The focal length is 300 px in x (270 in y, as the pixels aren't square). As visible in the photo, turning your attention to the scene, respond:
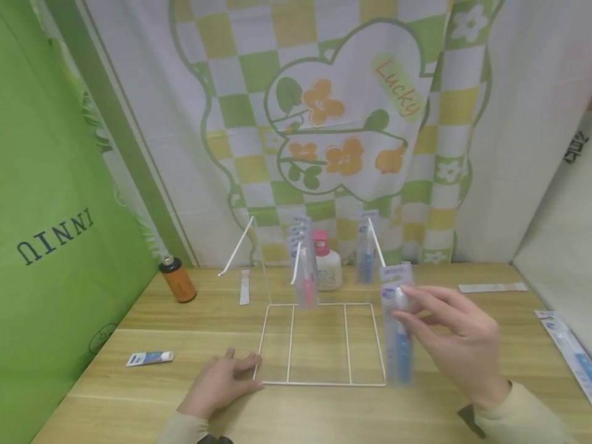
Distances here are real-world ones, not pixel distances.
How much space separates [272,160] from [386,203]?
285 mm

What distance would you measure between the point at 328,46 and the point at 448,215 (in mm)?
492

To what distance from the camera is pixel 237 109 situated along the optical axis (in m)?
0.61

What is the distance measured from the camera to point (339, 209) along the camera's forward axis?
0.75m

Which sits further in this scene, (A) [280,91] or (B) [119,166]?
(B) [119,166]

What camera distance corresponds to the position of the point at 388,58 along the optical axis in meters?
0.53

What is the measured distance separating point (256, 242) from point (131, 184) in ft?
1.21

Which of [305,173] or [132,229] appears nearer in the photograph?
[305,173]

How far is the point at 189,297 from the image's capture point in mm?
798

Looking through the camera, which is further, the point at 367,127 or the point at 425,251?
the point at 425,251

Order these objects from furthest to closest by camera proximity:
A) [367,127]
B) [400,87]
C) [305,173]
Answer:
[305,173] → [367,127] → [400,87]

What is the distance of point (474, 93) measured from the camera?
0.55 m

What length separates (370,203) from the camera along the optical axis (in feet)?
2.31

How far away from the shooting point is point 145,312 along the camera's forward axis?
79.9 centimetres

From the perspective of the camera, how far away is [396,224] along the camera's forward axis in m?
0.77

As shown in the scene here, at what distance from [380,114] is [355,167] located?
126 millimetres

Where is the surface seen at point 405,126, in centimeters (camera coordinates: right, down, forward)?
(20.9, -20.3, 57.3)

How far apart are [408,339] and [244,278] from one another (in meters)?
0.54

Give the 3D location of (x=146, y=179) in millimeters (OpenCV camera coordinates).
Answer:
(-386, -121, 761)

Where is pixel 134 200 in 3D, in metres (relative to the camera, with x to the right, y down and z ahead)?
(-0.442, -0.066, 0.809)

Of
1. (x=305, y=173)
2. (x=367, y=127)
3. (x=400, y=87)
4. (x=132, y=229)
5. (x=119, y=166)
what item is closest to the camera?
(x=400, y=87)

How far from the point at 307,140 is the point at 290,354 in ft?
1.65

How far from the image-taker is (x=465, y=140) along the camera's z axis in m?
0.62
